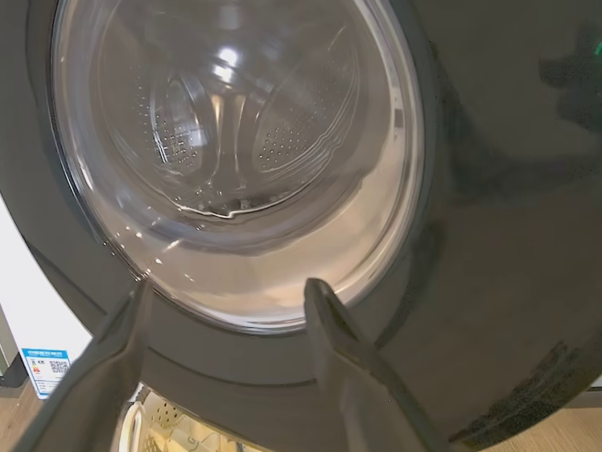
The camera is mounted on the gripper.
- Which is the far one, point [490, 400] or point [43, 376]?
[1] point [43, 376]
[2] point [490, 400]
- 1
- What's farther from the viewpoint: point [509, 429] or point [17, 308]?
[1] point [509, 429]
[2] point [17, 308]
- 2
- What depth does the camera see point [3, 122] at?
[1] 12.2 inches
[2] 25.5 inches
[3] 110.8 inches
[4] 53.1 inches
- 1
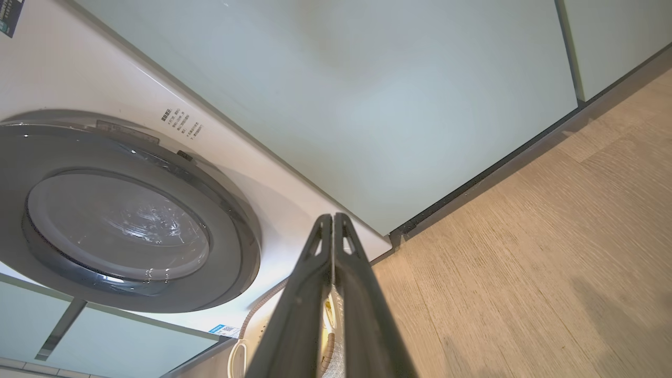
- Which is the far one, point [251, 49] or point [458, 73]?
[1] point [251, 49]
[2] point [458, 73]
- 2
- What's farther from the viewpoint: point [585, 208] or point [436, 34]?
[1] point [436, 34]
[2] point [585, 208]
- 2
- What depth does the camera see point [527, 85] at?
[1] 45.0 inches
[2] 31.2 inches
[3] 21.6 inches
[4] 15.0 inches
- 4
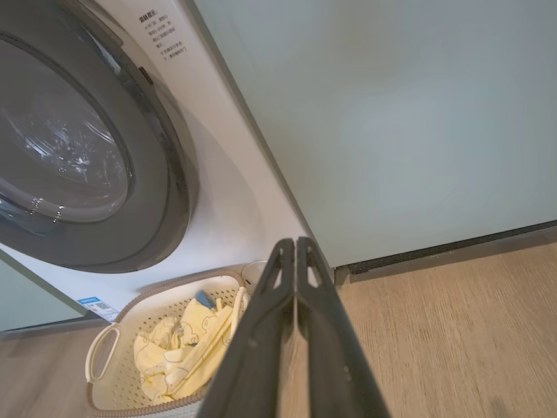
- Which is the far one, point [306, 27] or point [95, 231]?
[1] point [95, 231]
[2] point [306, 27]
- 1
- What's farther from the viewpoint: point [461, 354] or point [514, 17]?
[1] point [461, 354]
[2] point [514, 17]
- 1
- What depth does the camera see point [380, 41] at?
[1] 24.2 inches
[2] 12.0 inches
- 2
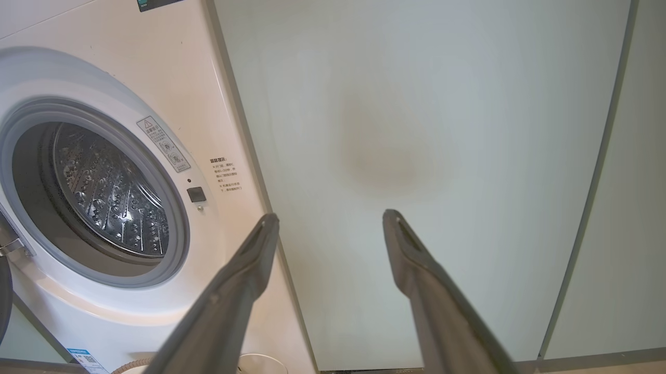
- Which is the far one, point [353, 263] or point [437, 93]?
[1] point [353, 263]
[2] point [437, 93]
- 1
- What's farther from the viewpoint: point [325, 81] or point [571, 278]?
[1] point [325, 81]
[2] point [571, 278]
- 2
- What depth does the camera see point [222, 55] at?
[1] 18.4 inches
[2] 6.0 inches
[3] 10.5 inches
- 3
